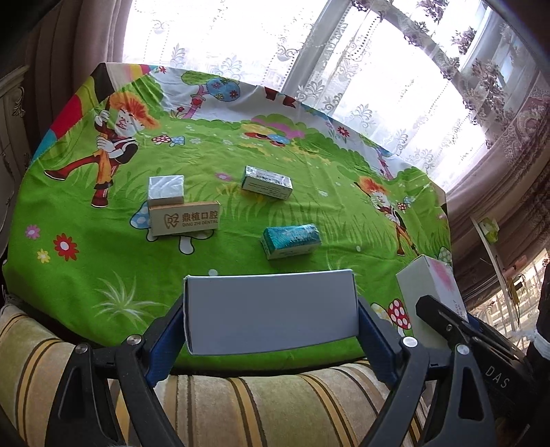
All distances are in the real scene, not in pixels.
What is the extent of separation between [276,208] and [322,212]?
0.283ft

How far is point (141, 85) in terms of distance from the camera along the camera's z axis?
0.989 ft

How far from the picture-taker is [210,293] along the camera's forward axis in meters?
0.087

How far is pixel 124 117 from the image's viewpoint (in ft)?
0.887

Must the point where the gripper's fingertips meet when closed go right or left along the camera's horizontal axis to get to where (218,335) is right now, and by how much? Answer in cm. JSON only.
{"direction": "left", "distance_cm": 2.2}

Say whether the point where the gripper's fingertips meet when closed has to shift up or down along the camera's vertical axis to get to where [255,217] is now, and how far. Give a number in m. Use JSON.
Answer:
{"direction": "up", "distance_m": 0.062}

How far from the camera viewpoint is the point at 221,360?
169 mm

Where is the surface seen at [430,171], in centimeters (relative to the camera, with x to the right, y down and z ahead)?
(74.8, -31.2, 75.3)

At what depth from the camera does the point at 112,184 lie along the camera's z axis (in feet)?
0.742

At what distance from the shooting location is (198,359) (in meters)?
0.162

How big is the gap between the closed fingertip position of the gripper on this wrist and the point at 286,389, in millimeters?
93

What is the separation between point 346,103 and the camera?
572 mm

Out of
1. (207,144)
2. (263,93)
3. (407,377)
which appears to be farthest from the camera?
(263,93)

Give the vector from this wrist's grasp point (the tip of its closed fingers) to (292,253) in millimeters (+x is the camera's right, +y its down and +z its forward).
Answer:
(26, -15, 129)

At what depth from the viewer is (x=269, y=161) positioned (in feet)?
1.257

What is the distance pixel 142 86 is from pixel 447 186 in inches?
50.57

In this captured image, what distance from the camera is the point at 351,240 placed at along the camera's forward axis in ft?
1.085

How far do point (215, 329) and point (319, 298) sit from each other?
0.049 m

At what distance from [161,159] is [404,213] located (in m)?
0.581

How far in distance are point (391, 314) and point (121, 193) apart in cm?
42.3

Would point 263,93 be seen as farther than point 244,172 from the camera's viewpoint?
Yes

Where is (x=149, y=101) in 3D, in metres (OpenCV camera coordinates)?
(-0.264, -0.295, 0.333)

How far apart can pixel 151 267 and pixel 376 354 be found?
0.206 metres

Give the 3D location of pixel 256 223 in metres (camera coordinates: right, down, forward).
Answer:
(-0.020, -0.019, 0.279)

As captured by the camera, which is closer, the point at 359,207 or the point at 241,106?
the point at 359,207

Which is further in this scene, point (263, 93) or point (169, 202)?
point (263, 93)

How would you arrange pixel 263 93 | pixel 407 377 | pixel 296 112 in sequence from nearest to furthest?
pixel 407 377 < pixel 263 93 < pixel 296 112
